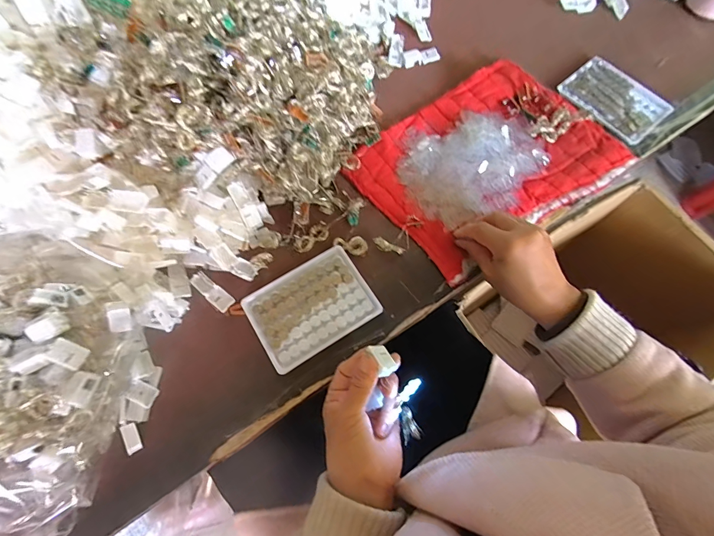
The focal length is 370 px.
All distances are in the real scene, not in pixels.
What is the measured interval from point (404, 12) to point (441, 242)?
0.393 m

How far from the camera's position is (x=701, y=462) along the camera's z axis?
22.4 cm

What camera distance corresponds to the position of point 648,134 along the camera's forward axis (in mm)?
497

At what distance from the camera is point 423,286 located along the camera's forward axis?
0.429 metres

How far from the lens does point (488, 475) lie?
10.32 inches

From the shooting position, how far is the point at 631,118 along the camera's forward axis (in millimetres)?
505

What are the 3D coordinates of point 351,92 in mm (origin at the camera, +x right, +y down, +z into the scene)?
(-7, -207, 439)

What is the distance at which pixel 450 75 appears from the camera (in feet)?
1.800

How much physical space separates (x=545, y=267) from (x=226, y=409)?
35.3cm

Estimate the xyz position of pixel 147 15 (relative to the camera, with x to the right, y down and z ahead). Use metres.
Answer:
(-0.214, -0.258, 0.379)

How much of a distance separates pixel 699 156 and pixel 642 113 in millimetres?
1352

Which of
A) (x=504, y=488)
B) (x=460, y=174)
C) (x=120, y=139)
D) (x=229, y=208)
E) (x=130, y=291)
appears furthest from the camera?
(x=460, y=174)

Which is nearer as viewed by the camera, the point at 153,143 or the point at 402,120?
the point at 153,143

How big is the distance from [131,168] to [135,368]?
21.0 cm

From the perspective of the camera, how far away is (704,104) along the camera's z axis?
1.730 feet

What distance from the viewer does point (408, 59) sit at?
0.544 meters

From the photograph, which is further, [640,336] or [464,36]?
[464,36]

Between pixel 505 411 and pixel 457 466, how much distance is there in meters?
0.230

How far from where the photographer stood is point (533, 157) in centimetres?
48.0

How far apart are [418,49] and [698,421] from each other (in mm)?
553

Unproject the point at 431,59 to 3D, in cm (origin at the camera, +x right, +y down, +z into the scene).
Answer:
(11.0, -31.0, 55.1)

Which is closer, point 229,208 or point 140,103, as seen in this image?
point 140,103

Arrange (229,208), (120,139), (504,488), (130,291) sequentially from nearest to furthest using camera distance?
(504,488) → (120,139) → (130,291) → (229,208)
